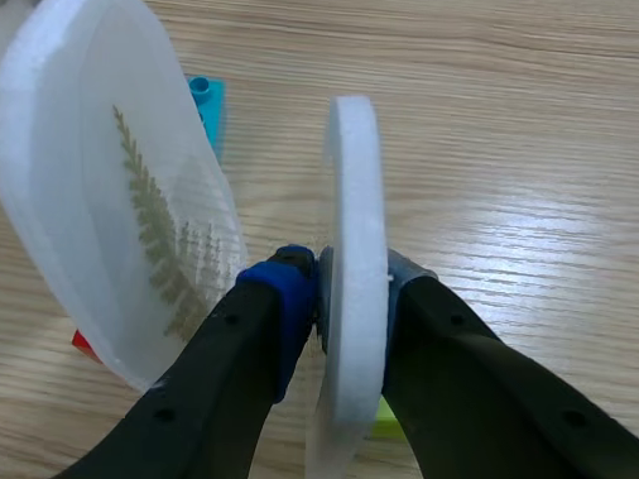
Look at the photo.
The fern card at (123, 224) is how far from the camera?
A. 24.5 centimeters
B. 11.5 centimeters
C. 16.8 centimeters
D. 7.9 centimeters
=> D
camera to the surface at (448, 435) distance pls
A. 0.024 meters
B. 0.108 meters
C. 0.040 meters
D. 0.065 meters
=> B
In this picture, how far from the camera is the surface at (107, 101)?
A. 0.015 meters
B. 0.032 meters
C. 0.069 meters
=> C
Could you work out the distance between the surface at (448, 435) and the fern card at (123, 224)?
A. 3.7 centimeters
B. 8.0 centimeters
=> B
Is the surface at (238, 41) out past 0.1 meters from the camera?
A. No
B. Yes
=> B
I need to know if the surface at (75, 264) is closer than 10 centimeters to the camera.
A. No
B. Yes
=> B
